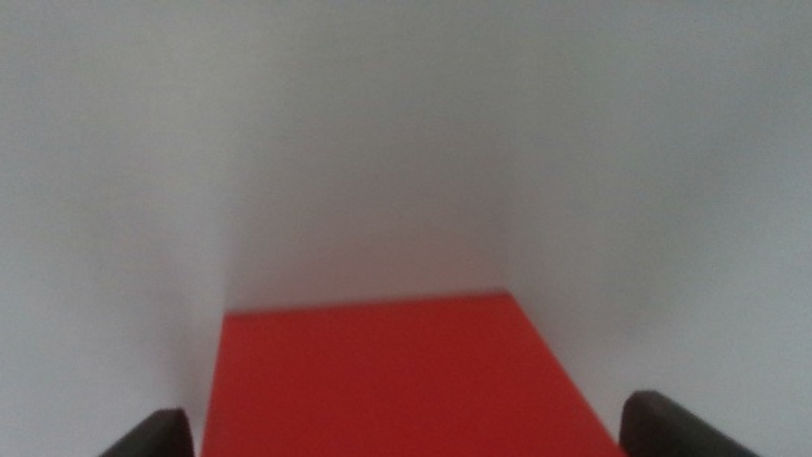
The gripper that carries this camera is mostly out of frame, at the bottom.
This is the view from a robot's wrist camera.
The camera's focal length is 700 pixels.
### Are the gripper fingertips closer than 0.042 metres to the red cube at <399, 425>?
Yes.

